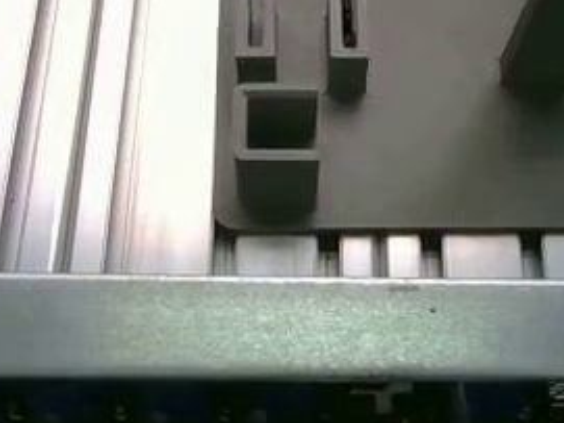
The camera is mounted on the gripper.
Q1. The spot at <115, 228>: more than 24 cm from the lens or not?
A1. yes

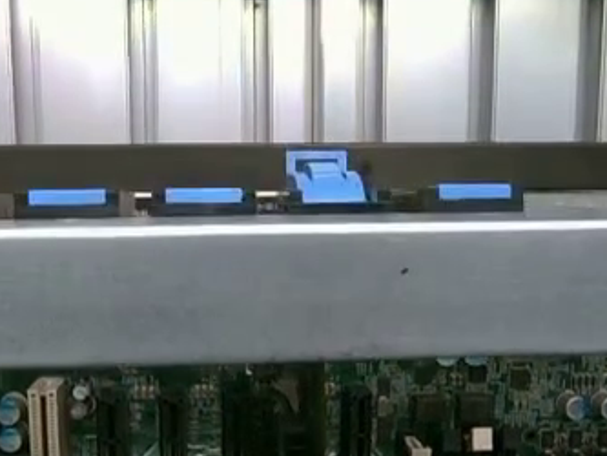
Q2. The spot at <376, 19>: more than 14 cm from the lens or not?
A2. yes

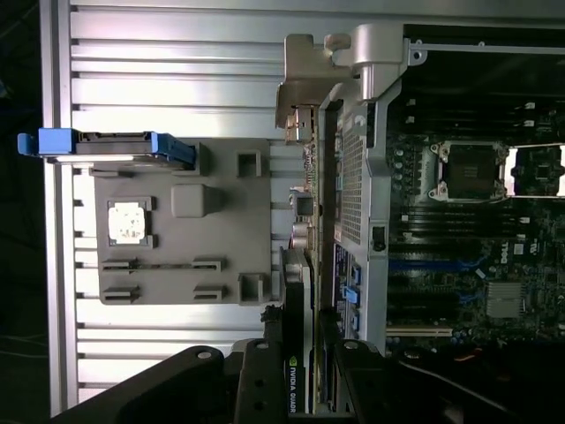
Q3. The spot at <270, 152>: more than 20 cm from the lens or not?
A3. yes

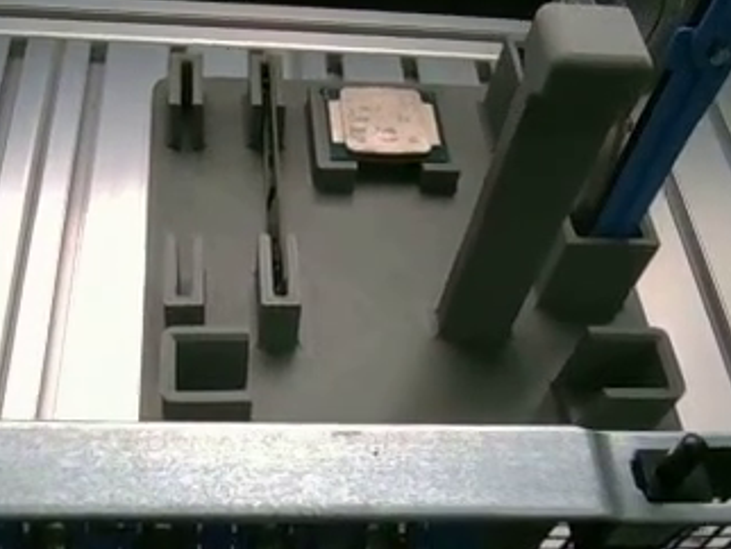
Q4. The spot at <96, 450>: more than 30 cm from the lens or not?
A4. no

